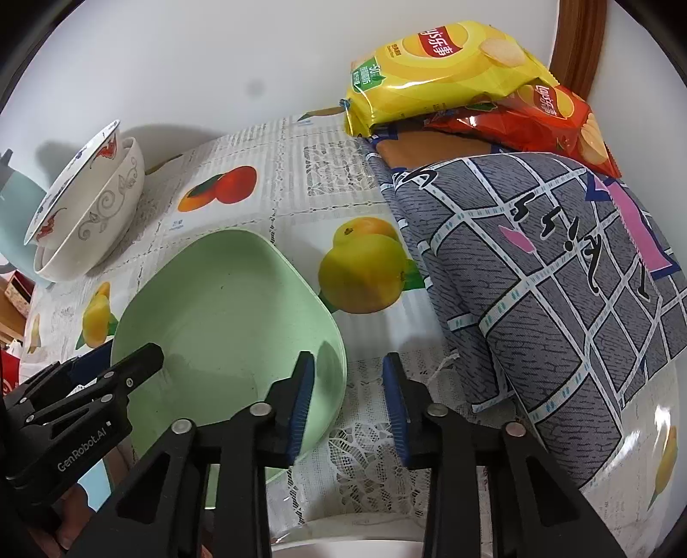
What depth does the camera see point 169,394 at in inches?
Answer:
Approximately 5.3 in
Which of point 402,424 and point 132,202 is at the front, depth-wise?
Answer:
Point 402,424
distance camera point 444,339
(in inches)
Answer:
Approximately 5.5 in
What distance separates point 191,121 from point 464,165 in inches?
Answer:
Approximately 12.8 in
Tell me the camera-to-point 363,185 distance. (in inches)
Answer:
Approximately 7.6 in
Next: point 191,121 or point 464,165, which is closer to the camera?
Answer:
Point 464,165
